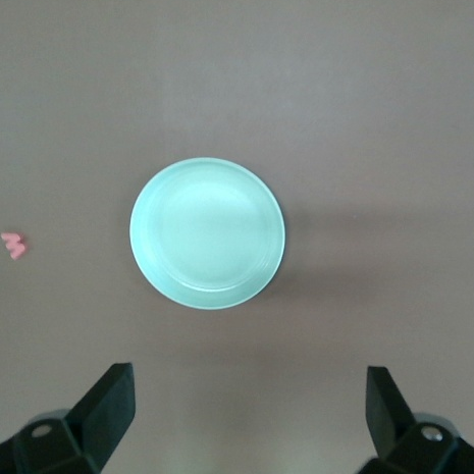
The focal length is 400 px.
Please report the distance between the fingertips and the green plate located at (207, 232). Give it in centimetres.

37.6 cm.

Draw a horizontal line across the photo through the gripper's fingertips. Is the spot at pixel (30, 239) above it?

Yes.

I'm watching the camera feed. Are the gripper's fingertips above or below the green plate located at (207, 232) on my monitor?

Below.

